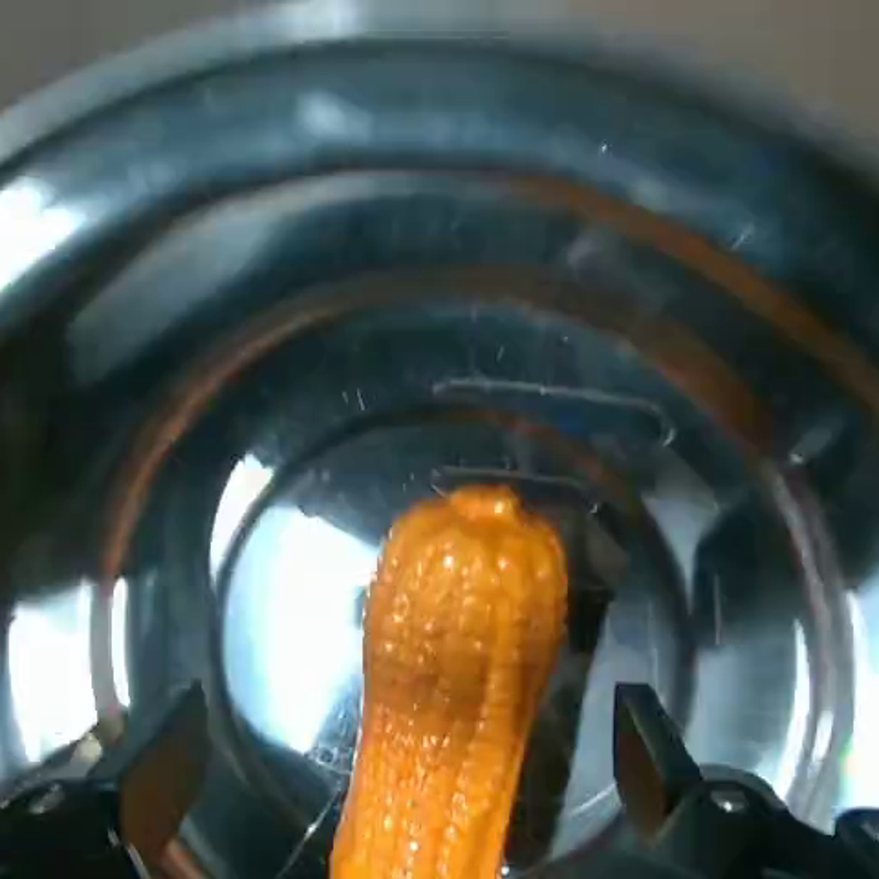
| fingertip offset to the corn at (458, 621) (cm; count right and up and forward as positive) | [+1.0, +1.6, +0.0] |
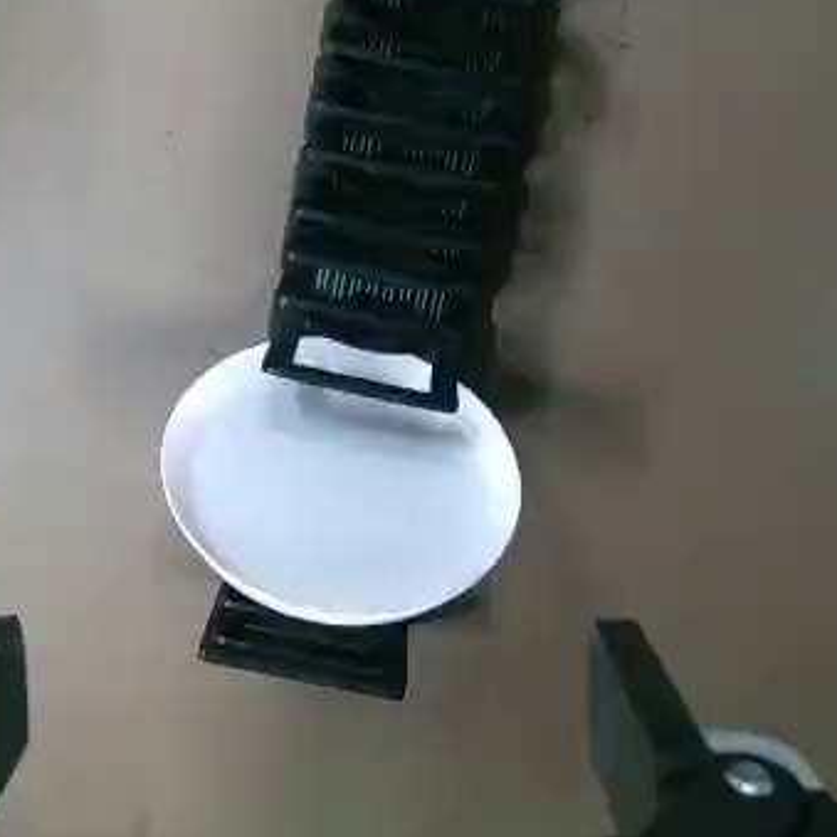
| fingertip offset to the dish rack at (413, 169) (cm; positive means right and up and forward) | [+3.3, +7.9, +37.0] |
